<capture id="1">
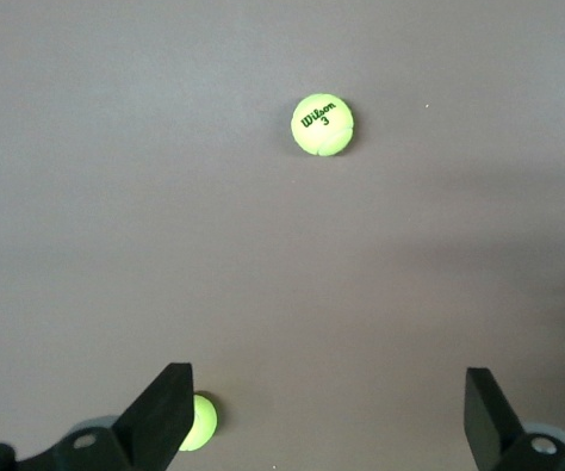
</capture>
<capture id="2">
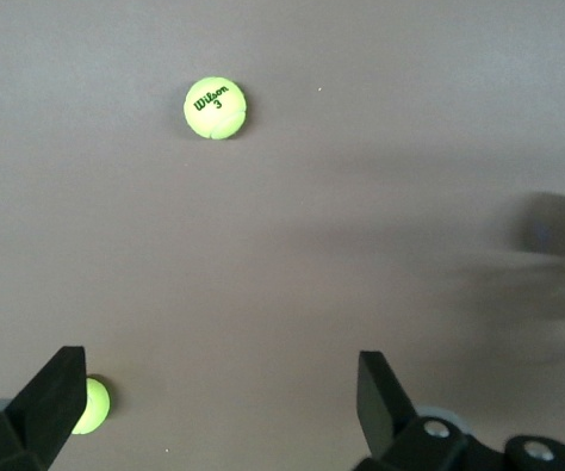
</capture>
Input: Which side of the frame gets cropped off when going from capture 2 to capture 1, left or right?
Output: right
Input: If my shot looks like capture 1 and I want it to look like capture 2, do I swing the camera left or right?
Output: right
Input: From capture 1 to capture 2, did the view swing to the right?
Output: yes
